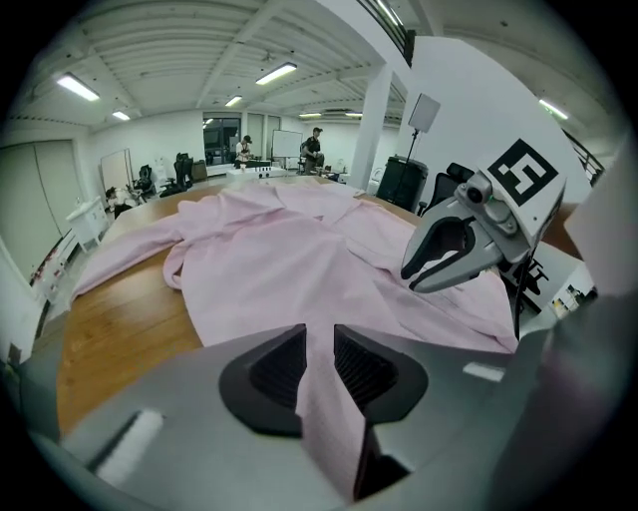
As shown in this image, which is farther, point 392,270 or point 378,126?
point 378,126

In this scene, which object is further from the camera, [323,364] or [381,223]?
[381,223]

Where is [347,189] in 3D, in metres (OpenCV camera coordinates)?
(0.142, -0.289, 0.650)

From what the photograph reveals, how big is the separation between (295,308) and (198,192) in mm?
599

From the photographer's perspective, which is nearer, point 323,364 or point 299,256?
point 323,364

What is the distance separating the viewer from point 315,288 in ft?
0.611

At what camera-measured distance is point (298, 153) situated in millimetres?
4880

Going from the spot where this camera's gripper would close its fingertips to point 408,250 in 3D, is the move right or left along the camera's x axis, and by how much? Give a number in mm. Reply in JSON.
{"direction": "right", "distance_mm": 106}

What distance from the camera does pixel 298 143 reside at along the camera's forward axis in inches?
182.74

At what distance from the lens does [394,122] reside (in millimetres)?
3683

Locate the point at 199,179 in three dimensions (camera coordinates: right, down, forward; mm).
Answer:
(-4072, -2564, 4182)

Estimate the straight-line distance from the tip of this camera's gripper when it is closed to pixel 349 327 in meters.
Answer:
0.018

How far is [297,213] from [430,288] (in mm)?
247

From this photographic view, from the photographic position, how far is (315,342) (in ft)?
0.430

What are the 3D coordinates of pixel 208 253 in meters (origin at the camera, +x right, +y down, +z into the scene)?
(-0.162, 0.001, 0.199)

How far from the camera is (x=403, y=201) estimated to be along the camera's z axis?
185.1cm

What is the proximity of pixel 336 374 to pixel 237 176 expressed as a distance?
3898mm

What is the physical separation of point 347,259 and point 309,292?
0.088 meters

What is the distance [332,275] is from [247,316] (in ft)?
0.392

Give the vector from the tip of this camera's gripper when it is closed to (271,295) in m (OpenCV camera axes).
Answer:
(-0.060, -0.003, 0.058)

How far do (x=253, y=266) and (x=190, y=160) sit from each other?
4261mm

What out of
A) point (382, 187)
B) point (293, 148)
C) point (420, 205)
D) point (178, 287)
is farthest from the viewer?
point (293, 148)

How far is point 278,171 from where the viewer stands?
147.55 inches

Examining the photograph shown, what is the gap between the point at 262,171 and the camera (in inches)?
136.78

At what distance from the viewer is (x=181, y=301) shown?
0.478ft

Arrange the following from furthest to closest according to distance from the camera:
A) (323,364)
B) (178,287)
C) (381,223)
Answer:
(381,223) → (178,287) → (323,364)

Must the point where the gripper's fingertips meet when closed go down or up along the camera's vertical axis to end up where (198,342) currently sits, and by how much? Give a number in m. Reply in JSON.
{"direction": "down", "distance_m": 0.039}
